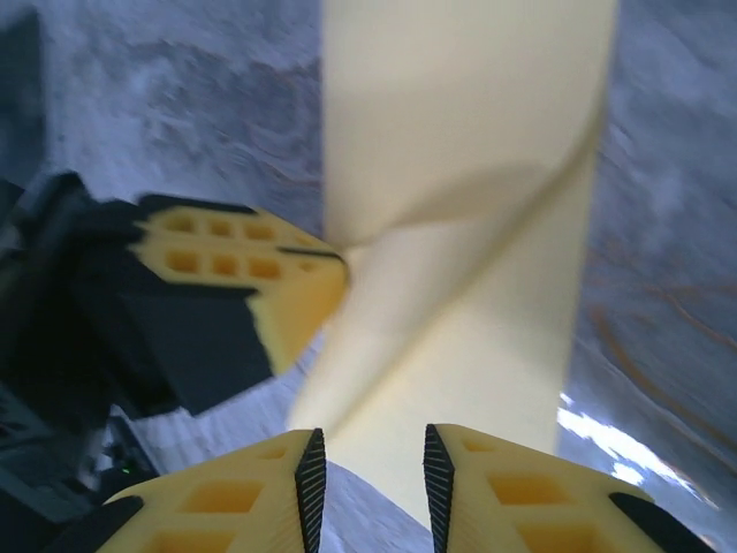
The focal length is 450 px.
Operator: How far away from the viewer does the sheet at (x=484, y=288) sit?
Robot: Approximately 4.7 in.
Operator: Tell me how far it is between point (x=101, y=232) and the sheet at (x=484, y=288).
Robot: Approximately 4.4 in.
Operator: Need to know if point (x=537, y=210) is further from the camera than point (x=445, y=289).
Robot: No.
